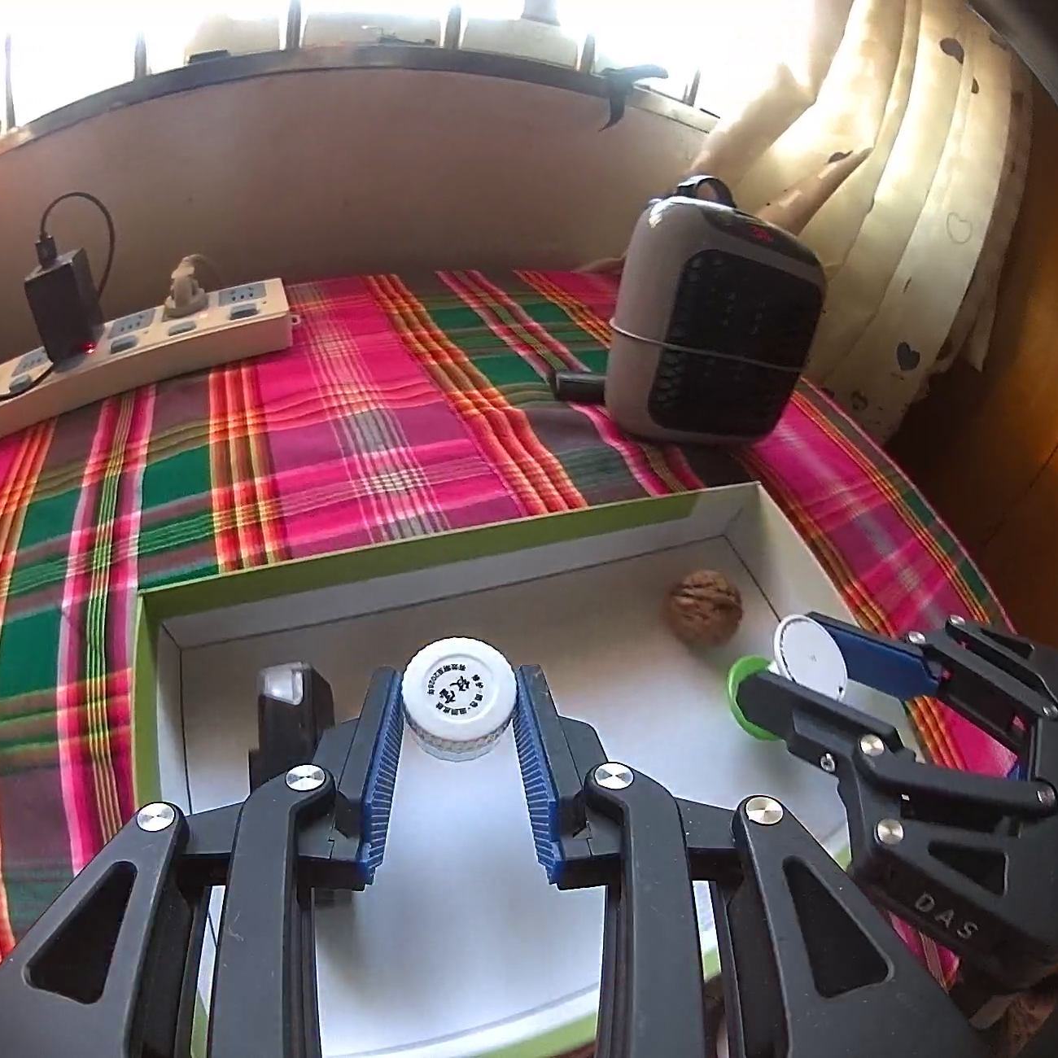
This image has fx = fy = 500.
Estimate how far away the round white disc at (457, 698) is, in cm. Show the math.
Real size ~ 2.6 cm
Endpoints: (402, 698), (515, 698)
Size in pixels = 515 - 402 = 113 px
Distance = focal length * real size / size in pixels = 500 * 2.6 / 113 = 11.5 cm
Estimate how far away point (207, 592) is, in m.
0.140
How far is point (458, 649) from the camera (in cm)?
11.6
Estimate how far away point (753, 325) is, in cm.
19.3
